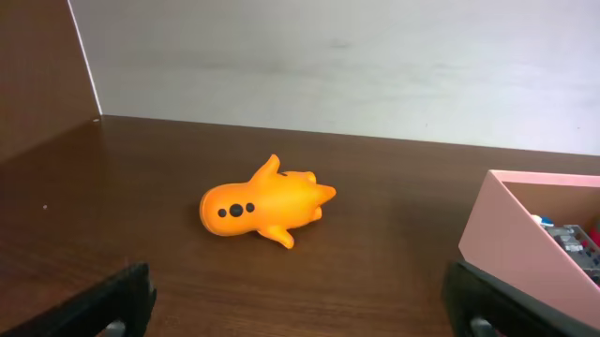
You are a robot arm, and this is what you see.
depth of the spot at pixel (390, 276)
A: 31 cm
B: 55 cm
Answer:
A
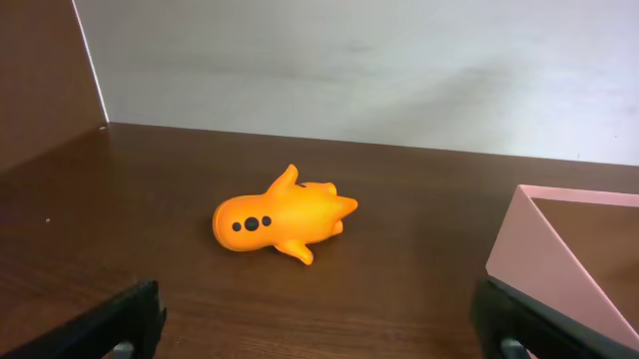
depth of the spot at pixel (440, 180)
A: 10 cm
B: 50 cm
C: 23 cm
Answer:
B
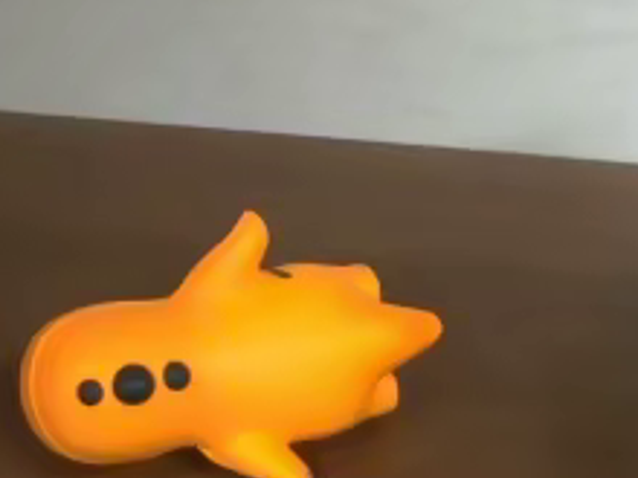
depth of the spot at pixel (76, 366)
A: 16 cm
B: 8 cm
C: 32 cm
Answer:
C
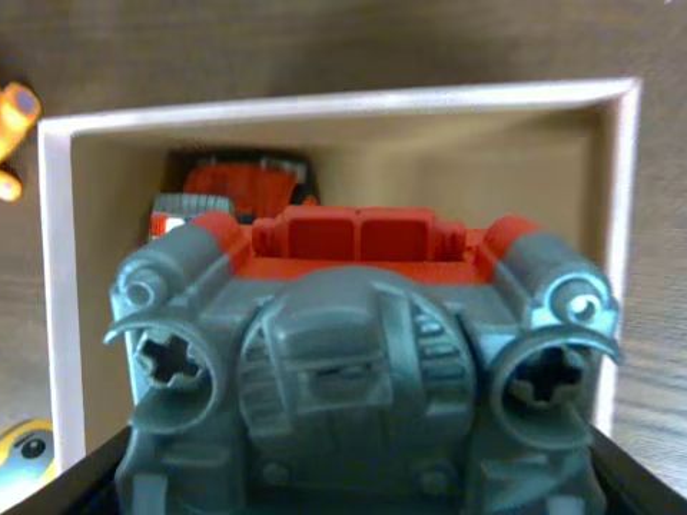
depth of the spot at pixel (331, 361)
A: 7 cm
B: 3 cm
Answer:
A
